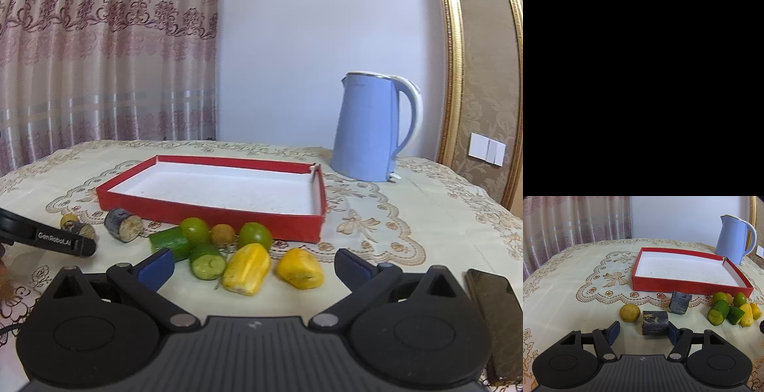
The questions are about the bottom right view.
Give your best guess for how wide the yellow round fruit @ [629, 312] is. Answer: Approx. 3.1 centimeters.
So how far away from us is the red tray @ [688, 286] in this picture? Answer: Approx. 20.8 centimeters.
ok so the yellow round fruit @ [629, 312] and the dark purple chunk @ [655, 323], which one is further away from the camera in this shot Answer: The yellow round fruit.
